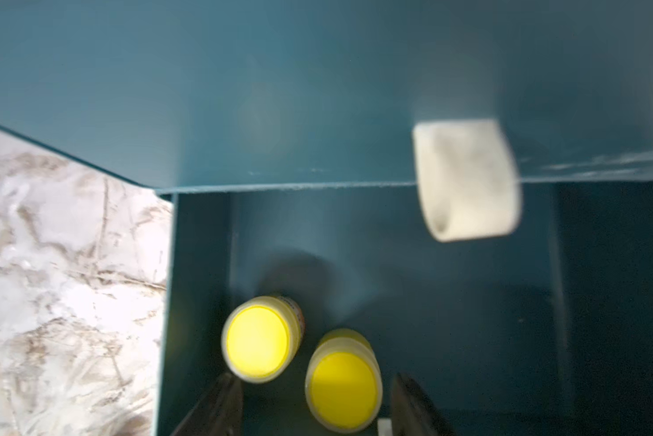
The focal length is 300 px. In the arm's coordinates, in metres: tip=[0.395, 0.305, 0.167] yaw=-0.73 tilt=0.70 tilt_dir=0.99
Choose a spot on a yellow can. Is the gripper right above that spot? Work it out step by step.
Yellow can: pixel (344, 390)
Going straight down, the gripper lands at: (327, 364)
Gap right in the image: about 0.008 m
Gap up in the image: about -0.009 m
Image right, in the arm's axes = (cos(yaw), sin(yaw)) = (cos(-0.73), sin(-0.73)) = (0.745, -0.667)
Image up, in the arm's axes = (-sin(yaw), cos(yaw)) = (0.667, 0.745)
Move = gap right * image right + gap up * image up = 0.008 * (0.745, -0.667) + (-0.009) * (0.667, 0.745) = (0.000, -0.012) m
New position = tip + move = (0.395, 0.305) + (0.000, -0.012) = (0.395, 0.293) m
Length of the move = sqrt(0.000^2 + (-0.012)^2) = 0.012 m
Lined up (within 0.02 m)? 0.012 < 0.02, so yes
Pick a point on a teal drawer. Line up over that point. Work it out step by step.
Teal drawer: pixel (536, 327)
Going straight down, the gripper lands at: (327, 364)
Gap right in the image: about 0.105 m
Gap up in the image: about 0.013 m
Image right, in the arm's axes = (cos(yaw), sin(yaw)) = (cos(-0.73), sin(-0.73)) = (0.745, -0.667)
Image up, in the arm's axes = (-sin(yaw), cos(yaw)) = (0.667, 0.745)
Move = gap right * image right + gap up * image up = 0.105 * (0.745, -0.667) + 0.013 * (0.667, 0.745) = (0.087, -0.060) m
New position = tip + move = (0.395, 0.305) + (0.087, -0.060) = (0.482, 0.245) m
Length of the move = sqrt(0.087^2 + (-0.060)^2) = 0.106 m
Lined up already (within 0.02 m)? 0.106 >= 0.02, so no
